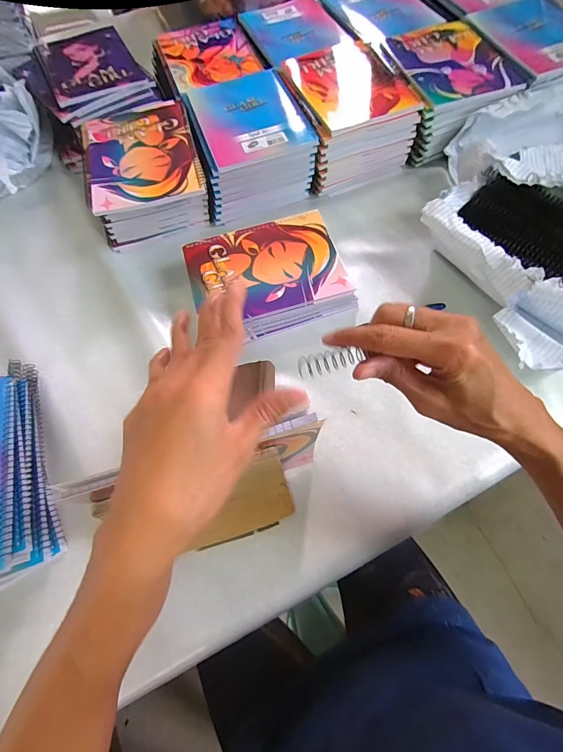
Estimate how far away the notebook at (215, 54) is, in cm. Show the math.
Opposite edges: (154, 75), (250, 42)
Actual size ≈ 17.7 cm
Apparent size = √((250 − 154)² + (75 − 42)²) = 102 px
Focal length ≈ 360 px
Distance = focal length × actual size / apparent size = 360 × 17.7 / 102 = 62.5 cm
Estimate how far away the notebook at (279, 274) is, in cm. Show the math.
Opposite edges: (192, 293), (339, 256)
Actual size ≈ 20.0 cm
Apparent size = √((339 − 192)² + (293 − 256)²) = 152 px
Distance = focal length × actual size / apparent size = 360 × 20.0 / 152 = 47.4 cm
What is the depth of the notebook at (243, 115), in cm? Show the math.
Opposite edges: (205, 155), (311, 126)
Actual size ≈ 16.5 cm
Apparent size = √((311 − 205)² + (155 − 126)²) = 110 px
Distance = focal length × actual size / apparent size = 360 × 16.5 / 110 = 54.0 cm
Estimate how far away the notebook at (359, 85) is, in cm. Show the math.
Opposite edges: (279, 68), (422, 108)
Actual size ≈ 23.1 cm
Apparent size = √((422 − 279)² + (108 − 68)²) = 148 px
Distance = focal length × actual size / apparent size = 360 × 23.1 / 148 = 56.2 cm
